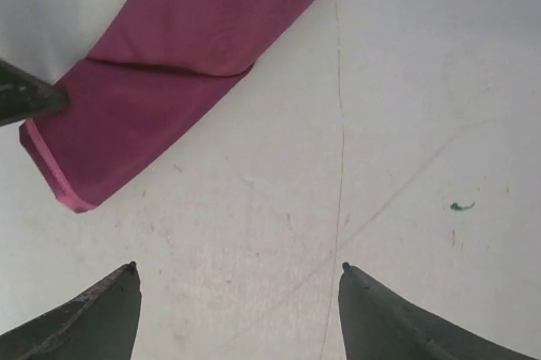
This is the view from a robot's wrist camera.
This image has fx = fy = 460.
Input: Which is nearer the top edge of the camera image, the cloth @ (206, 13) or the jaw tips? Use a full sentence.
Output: The cloth @ (206, 13) is closer to the top edge than the jaw tips.
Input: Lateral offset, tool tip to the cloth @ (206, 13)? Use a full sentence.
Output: With respect to the gripper tips, the lateral displacement of the cloth @ (206, 13) is 2.0 cm left.
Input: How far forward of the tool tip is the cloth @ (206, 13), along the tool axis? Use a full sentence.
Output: The fingertips would draw even with the cloth @ (206, 13) after a forward move of 18.5 cm.
